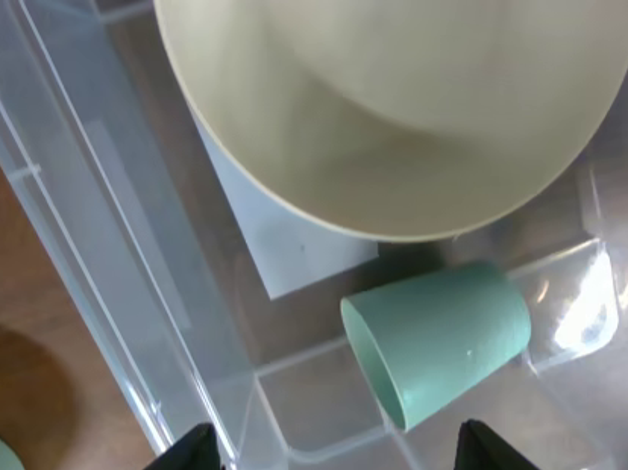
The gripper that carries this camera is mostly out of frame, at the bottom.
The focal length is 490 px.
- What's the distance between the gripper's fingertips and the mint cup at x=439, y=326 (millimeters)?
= 169
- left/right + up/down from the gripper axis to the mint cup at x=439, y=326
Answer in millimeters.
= right 49 / down 65
